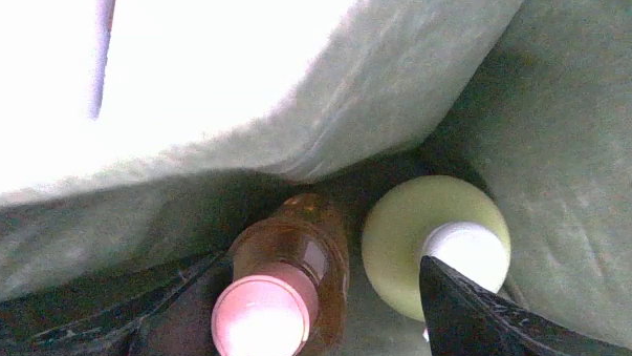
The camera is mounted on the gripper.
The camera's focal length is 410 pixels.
Can you tell how far the orange bottle at pixel x=280, y=316 is from the camera? No need to be exact. Spell it out. Answer: Eleven centimetres
Horizontally speaking, is the orange bottle at pixel x=280, y=316 right of the tool tip? Answer: No
